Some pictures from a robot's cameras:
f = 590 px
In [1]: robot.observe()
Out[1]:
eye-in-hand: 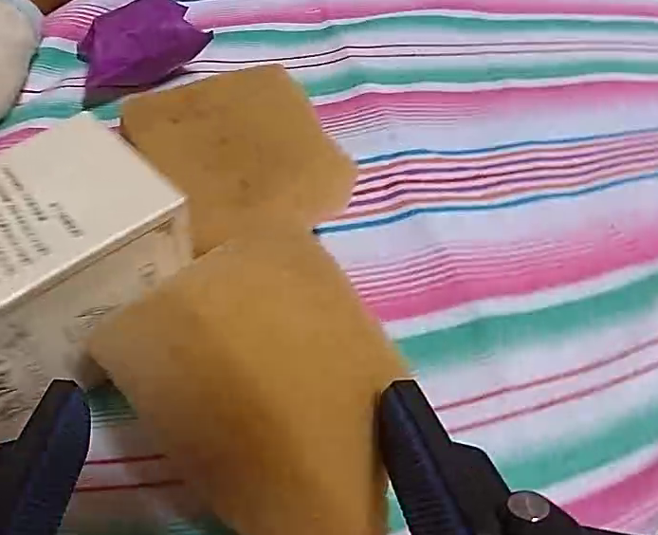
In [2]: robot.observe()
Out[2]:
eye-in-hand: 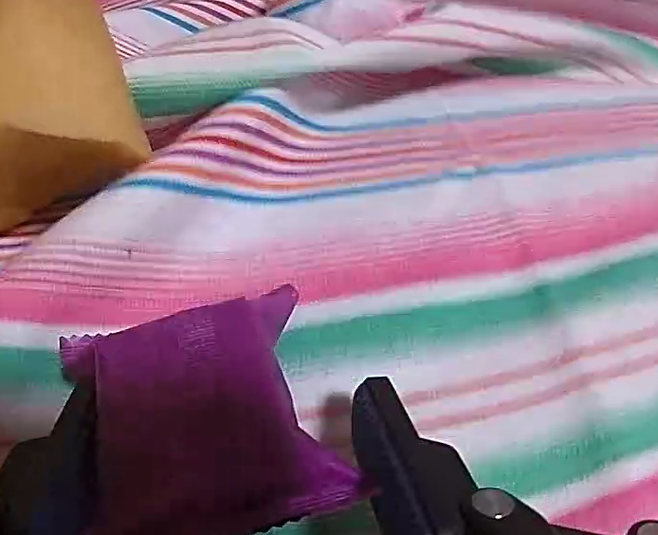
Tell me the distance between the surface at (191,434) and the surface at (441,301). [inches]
That's roughly 3.3 in.
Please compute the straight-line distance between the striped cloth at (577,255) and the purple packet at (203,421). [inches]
4.9 in
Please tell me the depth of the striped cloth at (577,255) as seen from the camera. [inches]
It's about 6.6 in away.
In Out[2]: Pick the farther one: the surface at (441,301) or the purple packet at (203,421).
My answer is the surface at (441,301).
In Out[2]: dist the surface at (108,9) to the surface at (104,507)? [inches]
Roughly 8.6 in in a straight line.
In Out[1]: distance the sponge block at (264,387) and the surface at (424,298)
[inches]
approx 3.4 in
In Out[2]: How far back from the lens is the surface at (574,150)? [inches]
Estimated at 7.9 in.
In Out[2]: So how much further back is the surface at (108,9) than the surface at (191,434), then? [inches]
5.2 in.
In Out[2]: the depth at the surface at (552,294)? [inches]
Approximately 6.3 in.
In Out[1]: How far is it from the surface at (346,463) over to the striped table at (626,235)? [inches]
I'd say 6.1 in.
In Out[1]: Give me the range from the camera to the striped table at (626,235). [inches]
I'd say 8.2 in.
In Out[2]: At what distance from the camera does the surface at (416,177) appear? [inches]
The surface at (416,177) sits about 7.4 in away.
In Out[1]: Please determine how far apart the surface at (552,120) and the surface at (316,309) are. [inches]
I get 7.3 in.
